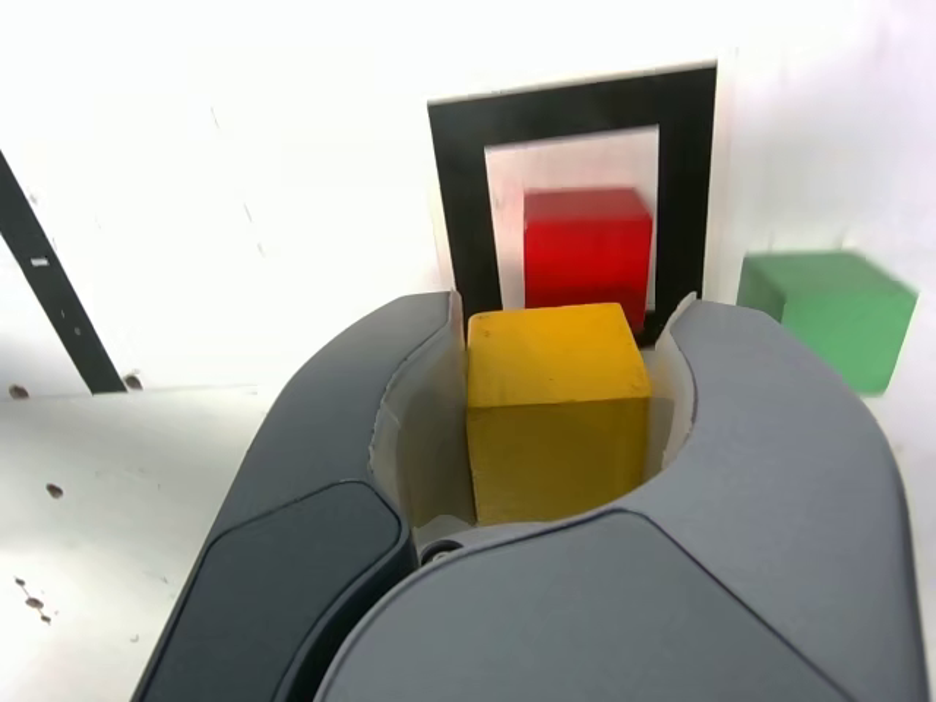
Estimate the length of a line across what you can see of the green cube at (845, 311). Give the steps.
Physical size ≈ 5.5 cm
Edge pixels: (767, 253), (899, 351)
Apparent size = √((899 − 767)² + (351 − 253)²) = 164 px
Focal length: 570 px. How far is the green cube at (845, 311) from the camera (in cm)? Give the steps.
Depth = focal length × physical size ÷ apparent size = 570 × 5.5 ÷ 164 = 19.1 cm
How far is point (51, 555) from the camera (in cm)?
34.9
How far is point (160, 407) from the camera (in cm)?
28.1
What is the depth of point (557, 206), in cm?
19.5
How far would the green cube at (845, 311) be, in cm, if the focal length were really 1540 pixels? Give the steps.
Depth = focal length × physical size ÷ apparent size = 1540 × 5.5 ÷ 164 = 51.6 cm
